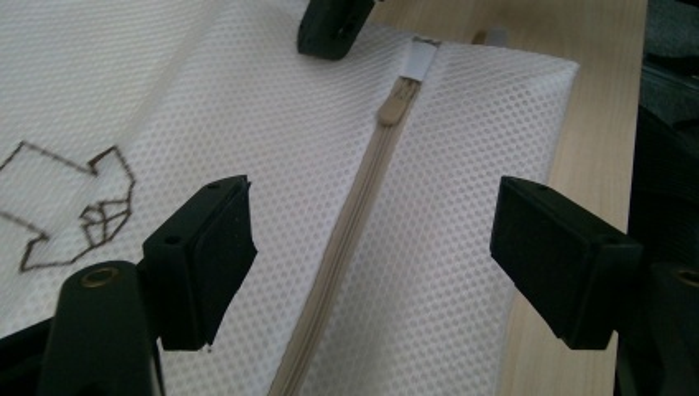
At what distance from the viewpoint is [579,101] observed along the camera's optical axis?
205mm

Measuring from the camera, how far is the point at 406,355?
15.1cm

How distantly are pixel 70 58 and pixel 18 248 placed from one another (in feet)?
0.328

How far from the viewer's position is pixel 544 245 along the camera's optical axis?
3.31 inches

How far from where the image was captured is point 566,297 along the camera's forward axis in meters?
0.078

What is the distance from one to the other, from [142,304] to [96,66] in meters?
0.178

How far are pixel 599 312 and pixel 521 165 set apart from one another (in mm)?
121

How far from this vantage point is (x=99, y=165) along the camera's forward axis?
16.3 cm

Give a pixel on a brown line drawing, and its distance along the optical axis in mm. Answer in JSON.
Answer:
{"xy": [84, 205], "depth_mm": 156}

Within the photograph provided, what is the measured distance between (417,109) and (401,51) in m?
0.038

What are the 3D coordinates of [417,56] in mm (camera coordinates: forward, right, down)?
(199, 38, -79)

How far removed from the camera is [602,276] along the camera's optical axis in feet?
0.236

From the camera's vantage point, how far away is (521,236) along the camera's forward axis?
0.093 meters

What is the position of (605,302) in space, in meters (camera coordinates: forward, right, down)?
(0.073, 0.053, 0.022)

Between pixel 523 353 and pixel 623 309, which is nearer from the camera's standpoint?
pixel 623 309

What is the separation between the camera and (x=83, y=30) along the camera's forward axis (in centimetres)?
19.1

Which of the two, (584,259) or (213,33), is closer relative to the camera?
(584,259)

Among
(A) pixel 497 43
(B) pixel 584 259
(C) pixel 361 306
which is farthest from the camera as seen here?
(A) pixel 497 43
